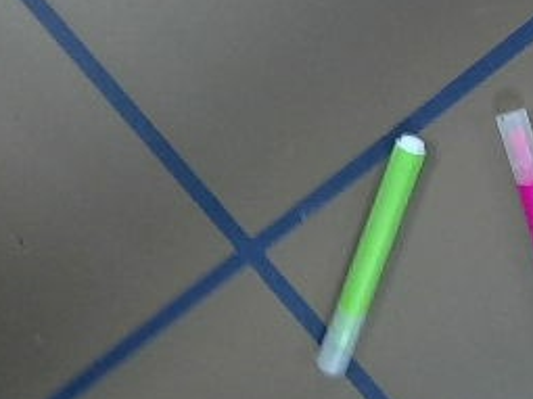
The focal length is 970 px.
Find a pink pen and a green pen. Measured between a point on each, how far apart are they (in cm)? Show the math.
Pink pen: at (517, 132), depth ~ 47.9 cm
Green pen: at (410, 153), depth ~ 48.0 cm
Gap in the image plane ~ 5.4 cm
Depth gap = 48.0 - 47.9 = 0.1 cm
Total distance = sqrt(gap in the image plane**2 + depth gap**2) = sqrt(5.4**2 + 0.1**2) = 5.4 cm
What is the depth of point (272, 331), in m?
0.52
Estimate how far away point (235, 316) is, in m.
0.52
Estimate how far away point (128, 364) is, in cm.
52.7
